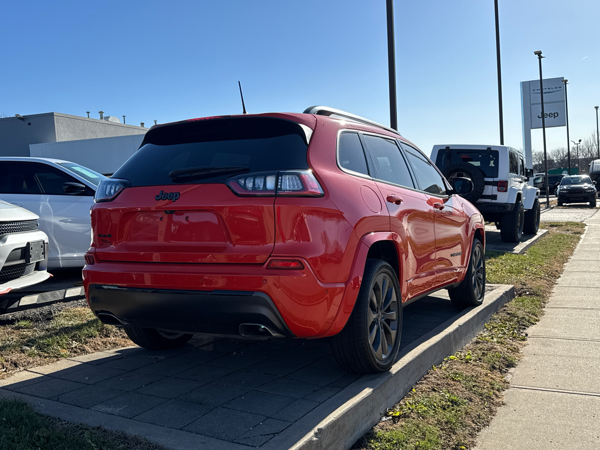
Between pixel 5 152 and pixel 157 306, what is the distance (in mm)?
38416

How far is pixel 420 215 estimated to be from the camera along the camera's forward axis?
4430 millimetres

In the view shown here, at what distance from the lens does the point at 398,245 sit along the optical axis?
393cm

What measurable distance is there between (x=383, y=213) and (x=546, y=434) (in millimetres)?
1694

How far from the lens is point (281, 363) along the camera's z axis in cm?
402

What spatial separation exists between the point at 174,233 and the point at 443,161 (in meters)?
10.4

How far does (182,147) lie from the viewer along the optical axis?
357 centimetres

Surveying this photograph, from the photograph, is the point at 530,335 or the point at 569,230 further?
the point at 569,230

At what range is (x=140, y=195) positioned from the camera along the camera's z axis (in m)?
3.38

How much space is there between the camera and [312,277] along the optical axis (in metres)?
3.07

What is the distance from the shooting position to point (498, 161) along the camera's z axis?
1262 cm

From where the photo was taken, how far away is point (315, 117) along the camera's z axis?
3.68 m

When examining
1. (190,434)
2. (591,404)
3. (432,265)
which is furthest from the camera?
(432,265)

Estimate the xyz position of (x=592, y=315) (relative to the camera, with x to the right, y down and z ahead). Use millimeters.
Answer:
(3345, 1036, 6398)

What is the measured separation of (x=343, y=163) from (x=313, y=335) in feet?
3.73

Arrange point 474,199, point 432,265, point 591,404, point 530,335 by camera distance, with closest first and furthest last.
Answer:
point 591,404, point 432,265, point 530,335, point 474,199

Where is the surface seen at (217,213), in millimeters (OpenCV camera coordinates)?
(-467, -67, 3158)

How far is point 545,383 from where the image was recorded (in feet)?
14.2

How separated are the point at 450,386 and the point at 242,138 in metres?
2.29

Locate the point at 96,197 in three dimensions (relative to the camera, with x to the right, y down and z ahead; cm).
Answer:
(-132, -18, 363)

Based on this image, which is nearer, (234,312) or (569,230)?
(234,312)

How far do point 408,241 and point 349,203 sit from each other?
96 centimetres
